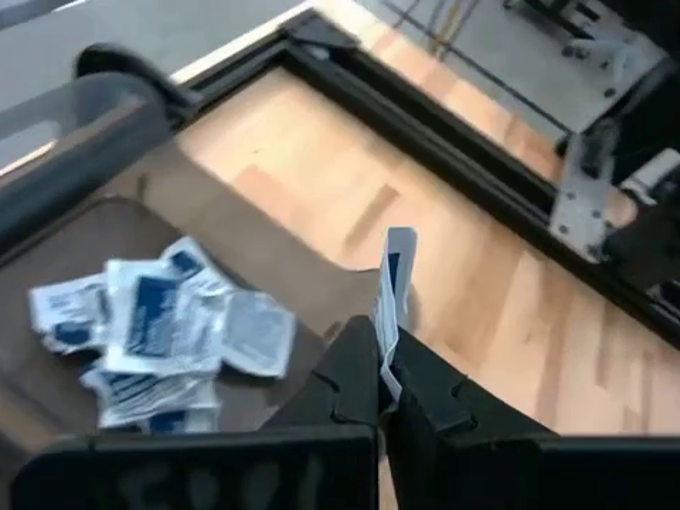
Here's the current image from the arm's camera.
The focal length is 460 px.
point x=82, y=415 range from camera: 21 centimeters
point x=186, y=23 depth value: 176 centimeters
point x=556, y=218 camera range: 40 centimeters
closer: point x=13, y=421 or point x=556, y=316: Point x=13, y=421
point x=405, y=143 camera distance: 41 centimeters
